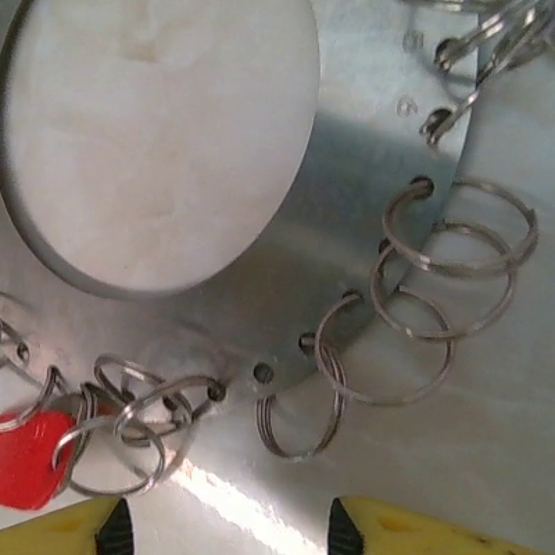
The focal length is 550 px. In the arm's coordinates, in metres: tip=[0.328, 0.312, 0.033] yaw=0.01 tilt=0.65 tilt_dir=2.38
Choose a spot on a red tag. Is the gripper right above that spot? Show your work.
Red tag: at (10, 469)
Spot straight below the gripper: (277, 488)
Error right in the image ≈ -0.058 m
Error up in the image ≈ 0.000 m
Image right, in the arm's axes = (cos(yaw), sin(yaw)) = (cos(0.01), sin(0.01)) = (1.000, 0.010)
Image up, in the arm's axes = (-sin(yaw), cos(yaw)) = (-0.010, 1.000)
Move = error right * image right + error up * image up = -0.058 * (1.000, 0.010) + 0.000 * (-0.010, 1.000) = (-0.058, -0.001) m
Goal = tip + move = (0.328, 0.312) + (-0.058, -0.001) = (0.270, 0.311) m
Length of the move = sqrt((-0.058)^2 + (-0.001)^2) = 0.058 m
Lined up (within 0.02 m)? 0.058 >= 0.02, so no
